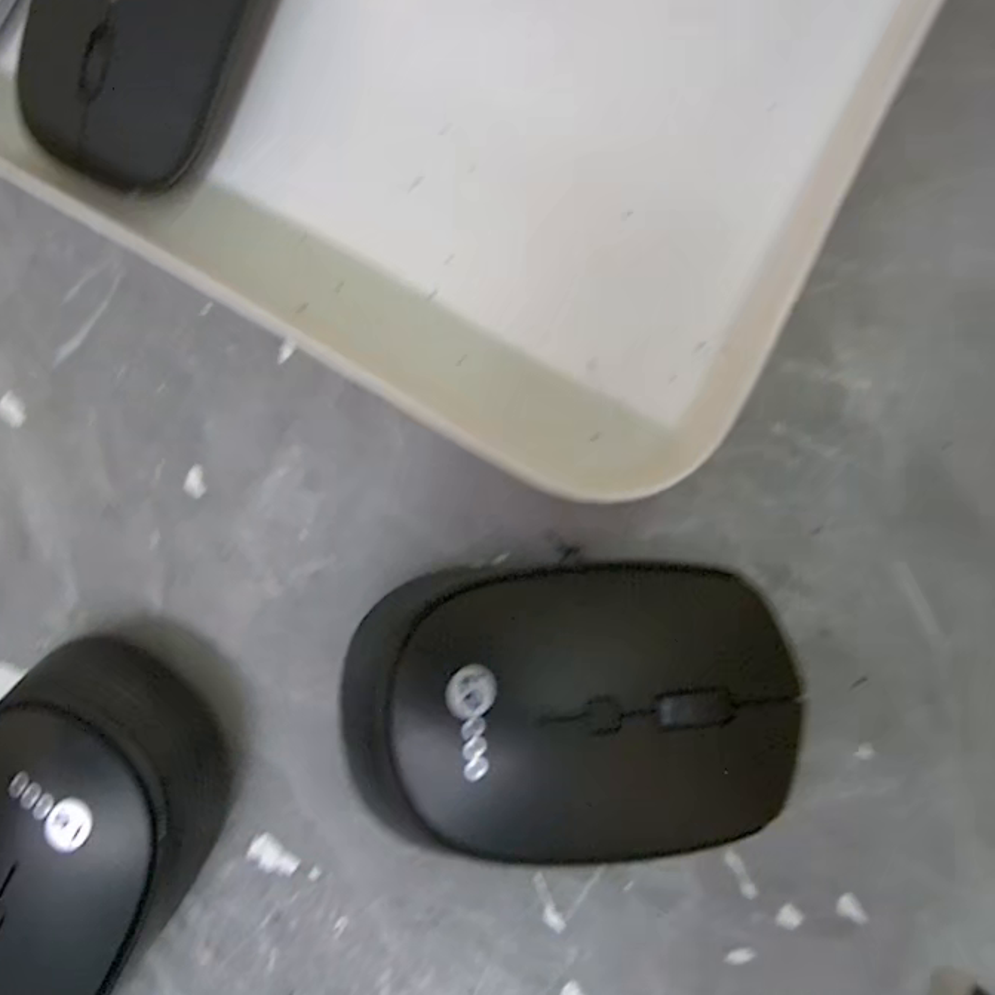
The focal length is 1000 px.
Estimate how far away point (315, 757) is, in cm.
24.3
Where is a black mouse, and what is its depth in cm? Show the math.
Position in the image: (567, 705)
Endpoints: (343, 713), (801, 713)
Size in the image = 801 - 343 = 458 px
Actual size ≈ 9.8 cm
Distance = focal length · actual size / size in the image = 1000 · 9.8 / 458 = 21.4 cm
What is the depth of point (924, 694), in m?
0.222
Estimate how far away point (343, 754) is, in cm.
22.9
